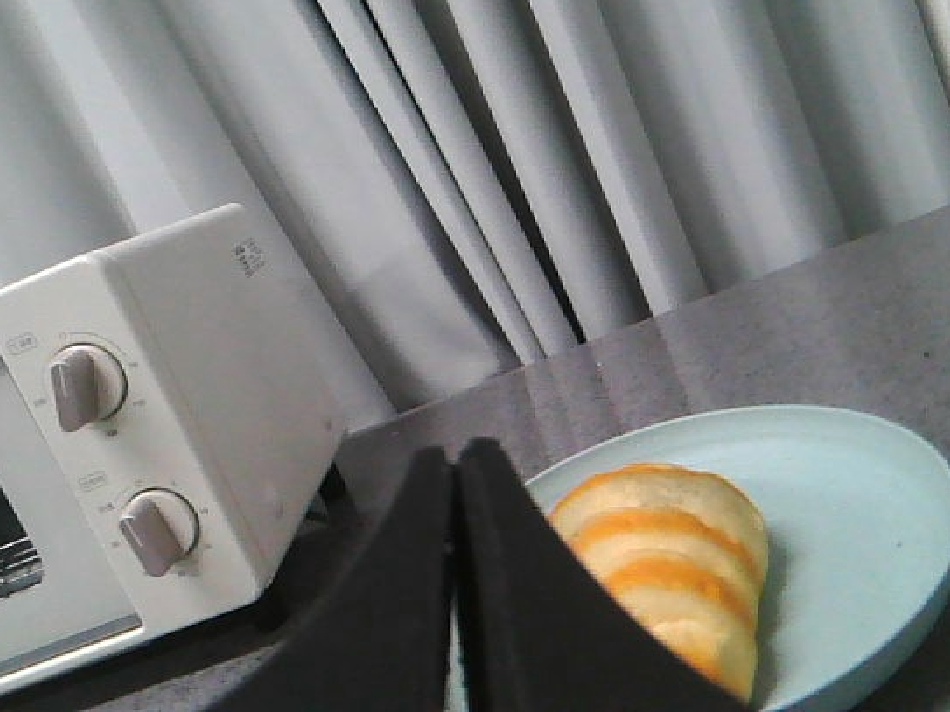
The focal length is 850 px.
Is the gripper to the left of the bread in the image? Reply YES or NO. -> YES
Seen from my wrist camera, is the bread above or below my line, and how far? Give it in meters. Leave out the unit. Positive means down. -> 0.110
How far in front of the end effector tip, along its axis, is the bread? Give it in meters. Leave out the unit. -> 0.136
